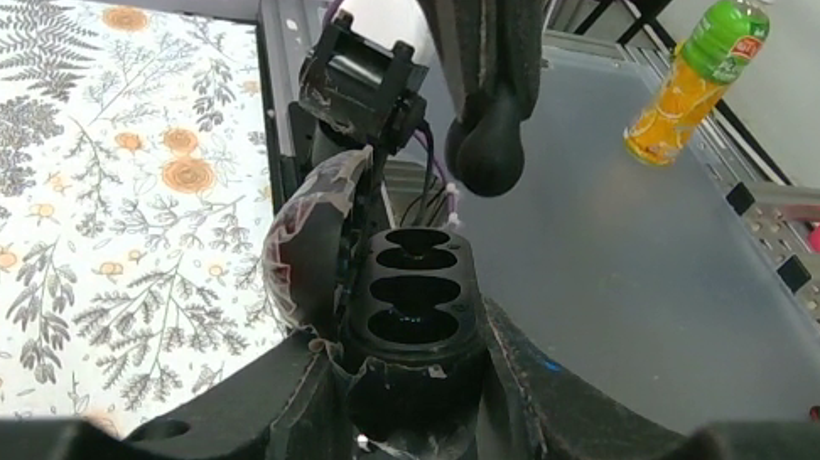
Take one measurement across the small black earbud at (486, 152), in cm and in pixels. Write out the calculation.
True span ≈ 1.5 cm
Opposite edges: (456, 174), (519, 129)
Span in the image = sqrt((519 - 456)^2 + (174 - 129)^2) = 77 px
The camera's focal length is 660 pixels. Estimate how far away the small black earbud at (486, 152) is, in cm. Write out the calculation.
Depth = focal length * true span / span in the image = 660 * 1.5 / 77 = 12.9 cm
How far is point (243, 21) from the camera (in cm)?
72.2
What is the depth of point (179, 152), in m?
0.533
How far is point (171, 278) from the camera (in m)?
0.449
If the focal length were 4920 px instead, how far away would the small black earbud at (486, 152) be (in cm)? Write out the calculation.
Depth = focal length * true span / span in the image = 4920 * 1.5 / 77 = 95.8 cm
